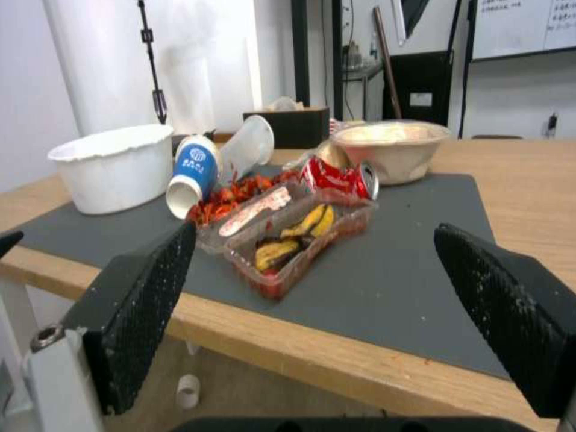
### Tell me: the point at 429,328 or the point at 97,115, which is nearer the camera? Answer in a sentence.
The point at 429,328 is closer to the camera.

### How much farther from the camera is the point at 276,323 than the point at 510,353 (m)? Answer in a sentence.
The gap is 0.196 m.

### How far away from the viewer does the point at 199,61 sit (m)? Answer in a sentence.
That's 0.942 m.

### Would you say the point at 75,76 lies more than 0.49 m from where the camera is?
Yes

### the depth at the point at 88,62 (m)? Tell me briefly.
Around 1.125 m.

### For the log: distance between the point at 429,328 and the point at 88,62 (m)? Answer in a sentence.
It's about 1.356 m.

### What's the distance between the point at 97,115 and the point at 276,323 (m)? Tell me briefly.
Approximately 1.264 m.

